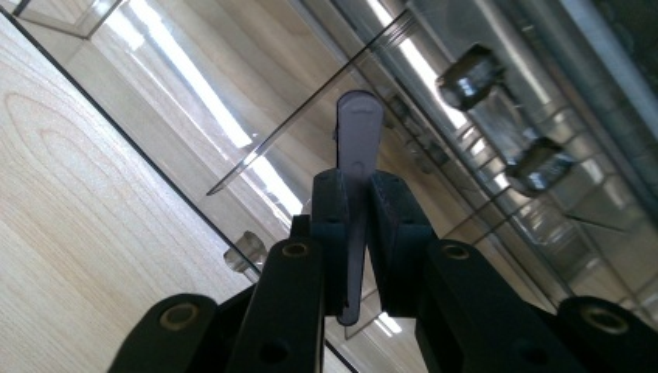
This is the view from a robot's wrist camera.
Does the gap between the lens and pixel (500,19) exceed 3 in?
yes
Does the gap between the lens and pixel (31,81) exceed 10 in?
no
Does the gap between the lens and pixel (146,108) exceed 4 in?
yes
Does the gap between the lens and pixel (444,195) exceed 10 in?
no
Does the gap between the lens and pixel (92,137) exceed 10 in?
no
